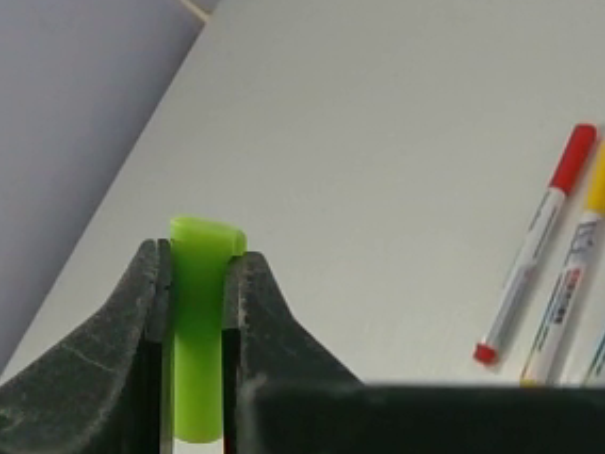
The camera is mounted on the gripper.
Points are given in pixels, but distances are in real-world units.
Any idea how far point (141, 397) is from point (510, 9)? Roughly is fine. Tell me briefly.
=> Best guess: 523 mm.
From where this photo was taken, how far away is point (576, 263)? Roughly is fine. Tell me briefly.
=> Around 417 mm.
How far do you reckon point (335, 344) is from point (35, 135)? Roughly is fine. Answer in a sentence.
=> The distance is about 475 mm.
